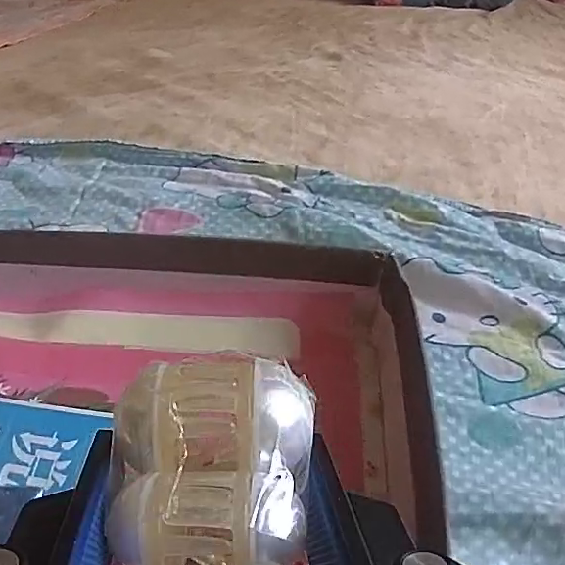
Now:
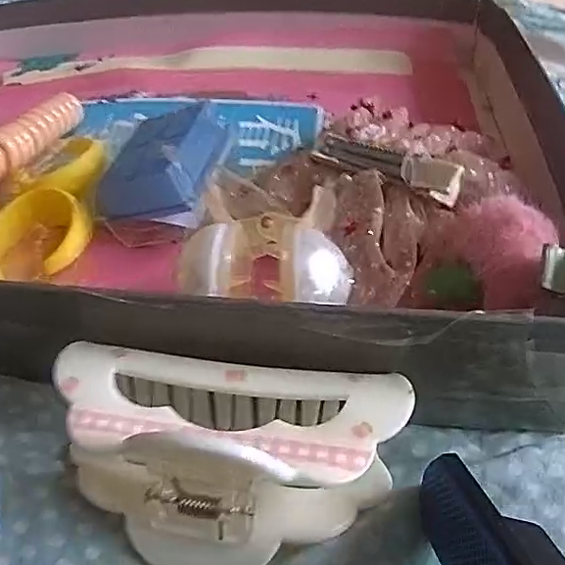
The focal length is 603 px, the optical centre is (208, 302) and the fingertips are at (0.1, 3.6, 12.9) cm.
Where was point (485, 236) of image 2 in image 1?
out of view
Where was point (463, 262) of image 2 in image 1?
out of view
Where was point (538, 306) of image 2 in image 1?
out of view
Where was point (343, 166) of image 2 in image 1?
out of view
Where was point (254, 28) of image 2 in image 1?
[131, 286]
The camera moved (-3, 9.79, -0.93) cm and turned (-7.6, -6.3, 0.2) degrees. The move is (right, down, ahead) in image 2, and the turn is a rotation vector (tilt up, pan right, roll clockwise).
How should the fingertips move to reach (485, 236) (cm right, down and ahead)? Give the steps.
Match in image 1: out of view, so can't triangulate
Depth ≈ 13.2 cm
Right of the camera ≈ 6.6 cm
Down from the camera ≈ -1.6 cm
From the fingertips = (right, down, depth) - fingertips = (6.6, -1.6, 13.2) - (0.1, 3.6, 12.9) = (6.5, -5.2, 0.3) cm
Between the fingers? no
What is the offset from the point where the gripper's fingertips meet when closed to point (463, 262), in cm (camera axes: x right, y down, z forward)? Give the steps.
Match in image 1: out of view, so can't triangulate
Depth ≈ 13.4 cm
Right of the camera ≈ 6.1 cm
Down from the camera ≈ -0.9 cm
From the fingertips = (right, down, depth) - fingertips = (6.1, -0.9, 13.4) - (0.1, 3.6, 12.9) = (6.0, -4.5, 0.5) cm
Between the fingers? no
